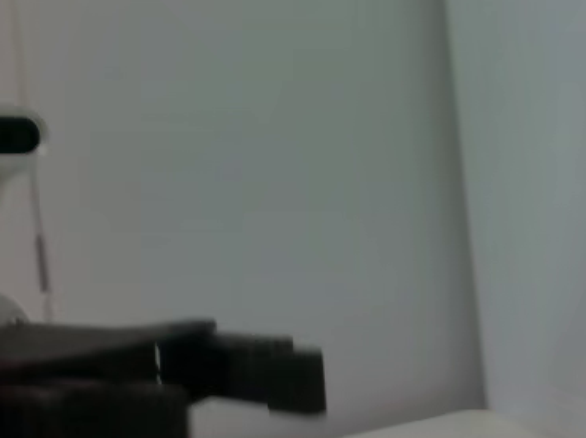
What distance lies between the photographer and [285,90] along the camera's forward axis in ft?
2.690

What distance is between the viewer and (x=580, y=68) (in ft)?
2.259

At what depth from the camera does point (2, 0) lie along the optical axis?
2.429ft

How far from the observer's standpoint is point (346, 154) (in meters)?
0.846

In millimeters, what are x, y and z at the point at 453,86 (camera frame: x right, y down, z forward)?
(147, -122, 865)

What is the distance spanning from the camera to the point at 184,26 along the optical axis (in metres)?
0.785

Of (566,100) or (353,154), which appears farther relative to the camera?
(353,154)

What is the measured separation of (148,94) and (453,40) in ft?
0.902

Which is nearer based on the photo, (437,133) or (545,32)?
(545,32)

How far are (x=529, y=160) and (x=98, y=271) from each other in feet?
1.182

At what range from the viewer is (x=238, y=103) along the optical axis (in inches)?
31.82

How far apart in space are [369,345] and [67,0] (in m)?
0.397

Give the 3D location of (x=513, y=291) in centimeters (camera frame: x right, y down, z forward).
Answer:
(19.2, 6.3, 82.8)

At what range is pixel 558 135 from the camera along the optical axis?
2.389 feet

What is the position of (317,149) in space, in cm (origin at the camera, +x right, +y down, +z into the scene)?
(2.1, -6.1, 83.7)

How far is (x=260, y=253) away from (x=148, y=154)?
0.130m

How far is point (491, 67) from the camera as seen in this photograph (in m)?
0.797

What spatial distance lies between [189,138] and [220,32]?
92mm

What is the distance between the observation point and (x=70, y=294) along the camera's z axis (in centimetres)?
78.9

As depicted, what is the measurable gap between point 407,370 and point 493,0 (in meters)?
0.347
